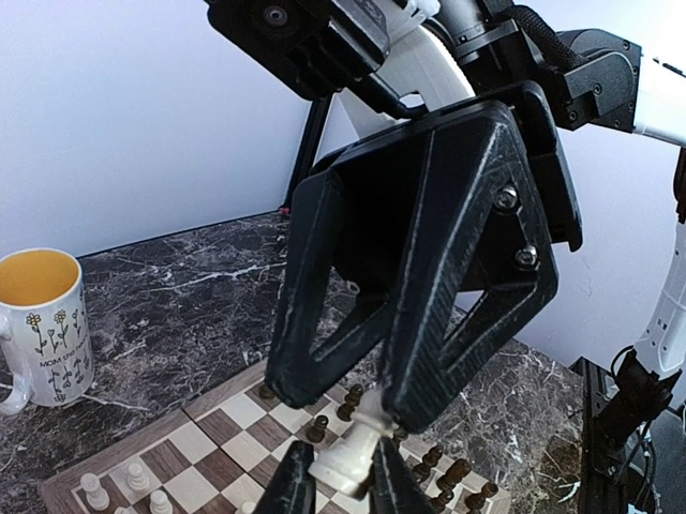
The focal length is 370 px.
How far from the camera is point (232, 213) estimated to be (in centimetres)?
72.9

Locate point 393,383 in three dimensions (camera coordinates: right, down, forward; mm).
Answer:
(12, 25, 70)

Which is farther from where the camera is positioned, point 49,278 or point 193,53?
point 193,53

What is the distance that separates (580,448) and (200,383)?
48.5 cm

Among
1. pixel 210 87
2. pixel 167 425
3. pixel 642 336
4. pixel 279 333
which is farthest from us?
pixel 210 87

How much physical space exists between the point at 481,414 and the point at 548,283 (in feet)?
1.230

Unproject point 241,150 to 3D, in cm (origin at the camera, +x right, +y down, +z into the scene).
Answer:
(-17.7, -20.7, 67.0)

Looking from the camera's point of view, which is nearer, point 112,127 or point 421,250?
point 421,250

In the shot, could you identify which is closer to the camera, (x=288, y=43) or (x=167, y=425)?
(x=288, y=43)

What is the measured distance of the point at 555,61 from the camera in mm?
139

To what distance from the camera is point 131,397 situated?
294mm

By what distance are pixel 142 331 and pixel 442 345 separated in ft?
1.269

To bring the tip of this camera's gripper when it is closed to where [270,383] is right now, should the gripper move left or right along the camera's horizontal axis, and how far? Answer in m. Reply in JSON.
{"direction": "left", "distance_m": 0.020}

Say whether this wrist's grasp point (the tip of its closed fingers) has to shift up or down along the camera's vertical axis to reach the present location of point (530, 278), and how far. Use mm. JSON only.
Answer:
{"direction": "up", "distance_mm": 48}

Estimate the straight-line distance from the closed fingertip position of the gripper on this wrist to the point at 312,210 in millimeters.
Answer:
75

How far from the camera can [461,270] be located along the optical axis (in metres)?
0.079

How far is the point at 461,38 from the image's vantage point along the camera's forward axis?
0.142 meters

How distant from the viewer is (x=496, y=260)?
0.103 metres

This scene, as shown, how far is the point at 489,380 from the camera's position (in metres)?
0.469

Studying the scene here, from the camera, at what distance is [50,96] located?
32.9cm

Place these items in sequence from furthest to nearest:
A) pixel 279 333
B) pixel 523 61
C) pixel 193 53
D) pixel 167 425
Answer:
pixel 193 53, pixel 167 425, pixel 523 61, pixel 279 333

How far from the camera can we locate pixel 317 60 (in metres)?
0.098

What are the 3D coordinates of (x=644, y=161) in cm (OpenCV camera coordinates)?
(54.1, -17.0, 46.6)

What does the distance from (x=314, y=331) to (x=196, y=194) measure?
0.589 m

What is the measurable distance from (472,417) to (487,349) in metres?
0.376

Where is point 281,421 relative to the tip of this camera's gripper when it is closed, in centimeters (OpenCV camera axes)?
(-4.9, 8.9, 20.8)

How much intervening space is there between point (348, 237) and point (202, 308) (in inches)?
14.41
